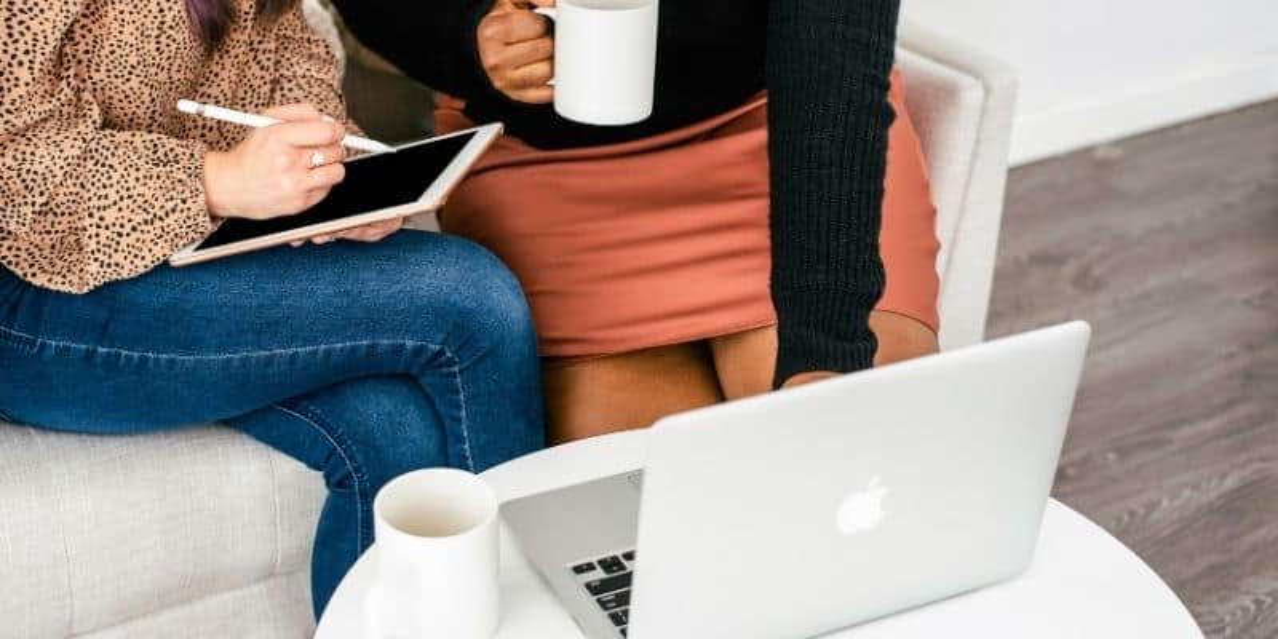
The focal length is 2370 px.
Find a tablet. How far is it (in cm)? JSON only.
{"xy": [358, 197], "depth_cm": 181.9}
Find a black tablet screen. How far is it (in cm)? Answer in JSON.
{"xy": [357, 190], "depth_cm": 183.2}
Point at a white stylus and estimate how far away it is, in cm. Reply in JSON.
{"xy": [267, 122], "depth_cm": 180.8}
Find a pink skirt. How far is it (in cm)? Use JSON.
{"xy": [666, 229], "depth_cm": 207.8}
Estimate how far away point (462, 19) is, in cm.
198.3
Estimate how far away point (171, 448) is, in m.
1.933
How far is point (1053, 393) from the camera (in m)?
1.560
